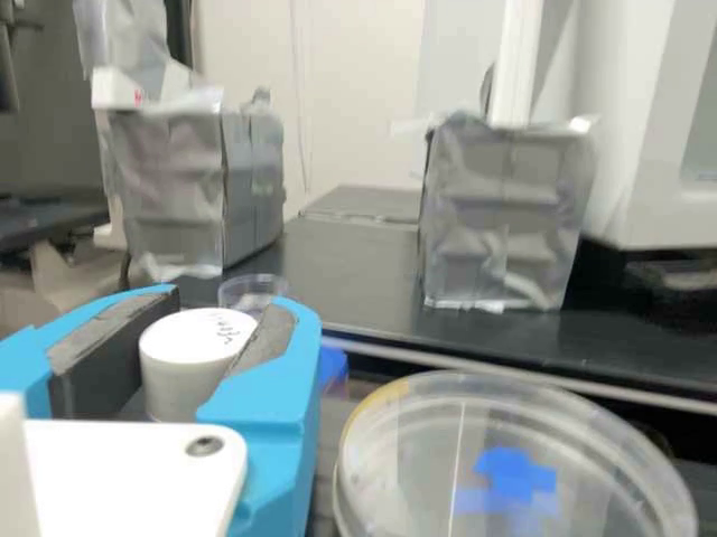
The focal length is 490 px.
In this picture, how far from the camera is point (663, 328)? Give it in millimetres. 293 mm
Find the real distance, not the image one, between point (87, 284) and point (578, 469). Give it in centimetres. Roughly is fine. 41 cm
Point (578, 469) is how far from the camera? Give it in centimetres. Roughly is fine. 15 cm
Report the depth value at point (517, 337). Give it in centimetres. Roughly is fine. 27 cm
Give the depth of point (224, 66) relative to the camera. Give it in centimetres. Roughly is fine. 120 cm
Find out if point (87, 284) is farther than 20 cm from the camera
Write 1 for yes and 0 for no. 1
